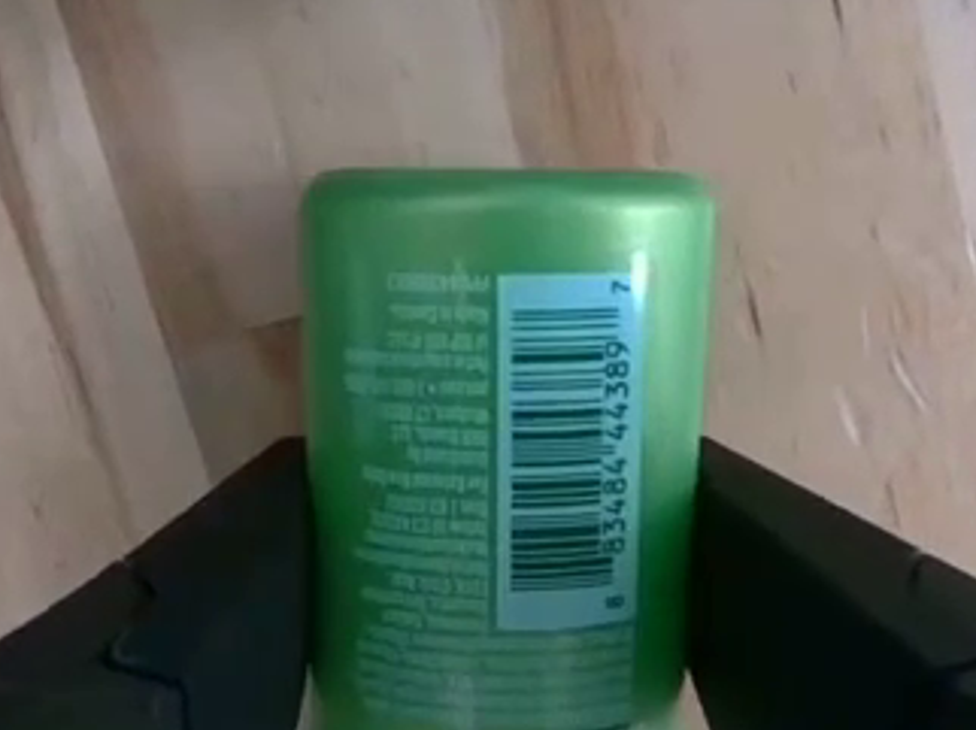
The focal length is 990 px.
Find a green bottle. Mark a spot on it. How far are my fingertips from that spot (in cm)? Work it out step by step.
Where the fingertips would meet: pixel (503, 471), depth ≈ 10.9 cm
Green bottle: pixel (504, 283), depth ≈ 7.8 cm
Forward = object depth - fingertip depth = 7.8 - 10.9 = -3.1 cm
Right of the fingertips ≈ -0.3 cm
Down from the fingertips ≈ -2.0 cm
Distance = √(forward² + right² + down²) = √((-3.1)² + (-0.3)² + (-2.0)²) = 3.7 cm
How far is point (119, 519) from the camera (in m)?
0.110
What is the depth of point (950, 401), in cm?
10.3
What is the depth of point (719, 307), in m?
0.103
